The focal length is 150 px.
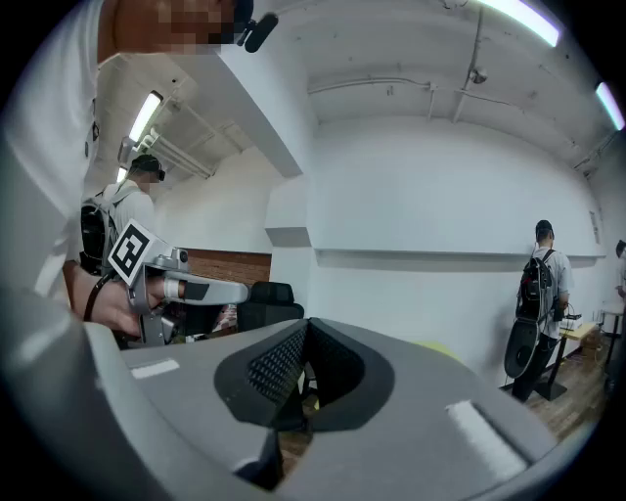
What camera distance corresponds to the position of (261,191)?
1669 mm

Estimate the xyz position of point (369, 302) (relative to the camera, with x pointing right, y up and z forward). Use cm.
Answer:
(49.0, -48.3, 118.3)

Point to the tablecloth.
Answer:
(441,347)

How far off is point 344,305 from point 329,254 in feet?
1.607

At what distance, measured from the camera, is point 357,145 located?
1.330 m

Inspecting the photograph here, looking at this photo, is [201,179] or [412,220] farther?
[201,179]

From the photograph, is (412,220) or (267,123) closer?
(267,123)

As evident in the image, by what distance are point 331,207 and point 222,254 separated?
1.625 m

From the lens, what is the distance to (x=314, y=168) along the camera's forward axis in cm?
140.5

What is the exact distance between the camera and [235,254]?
1.798 m

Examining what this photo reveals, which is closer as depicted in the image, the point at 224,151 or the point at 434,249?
the point at 434,249

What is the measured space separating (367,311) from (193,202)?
10.742 feet

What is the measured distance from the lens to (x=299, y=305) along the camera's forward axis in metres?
1.141

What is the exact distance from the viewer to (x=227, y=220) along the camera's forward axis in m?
1.788

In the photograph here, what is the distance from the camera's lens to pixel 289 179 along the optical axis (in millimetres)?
1289

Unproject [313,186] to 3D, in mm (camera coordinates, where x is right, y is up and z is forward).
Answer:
(8, 550, 1272)

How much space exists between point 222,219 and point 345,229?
1.657m

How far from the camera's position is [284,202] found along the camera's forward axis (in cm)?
125.2
